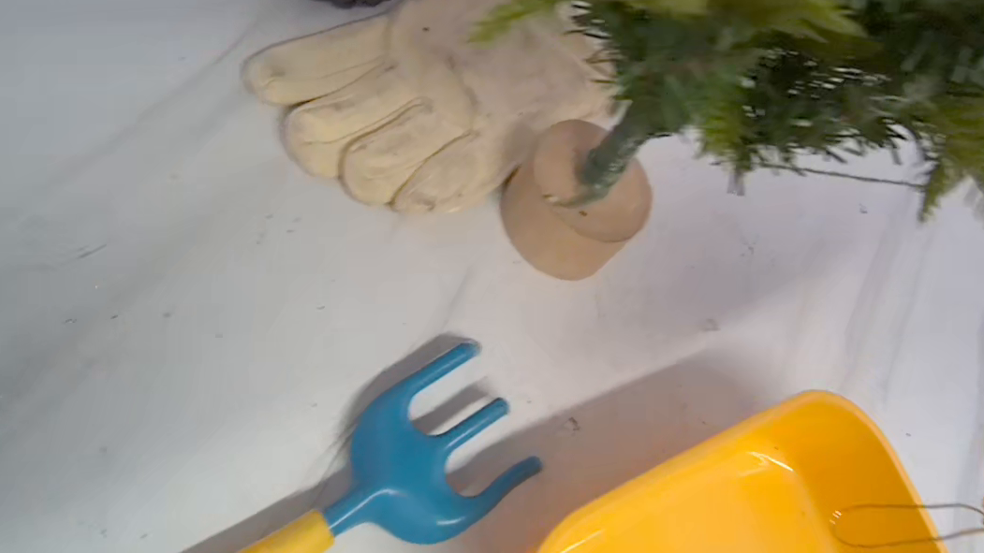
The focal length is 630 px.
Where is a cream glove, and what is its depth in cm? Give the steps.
Pixel: (421, 111)
Endpoints: (399, 6), (477, 201)
Apparent size = sqrt((477 - 399)^2 + (201 - 6)^2) = 210 px
Actual size ≈ 13.3 cm
Distance from the camera = focal length * actual size / apparent size = 630 * 13.3 / 210 = 39.9 cm
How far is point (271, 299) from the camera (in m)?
0.311
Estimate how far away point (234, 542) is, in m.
0.266
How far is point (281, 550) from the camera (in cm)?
25.5
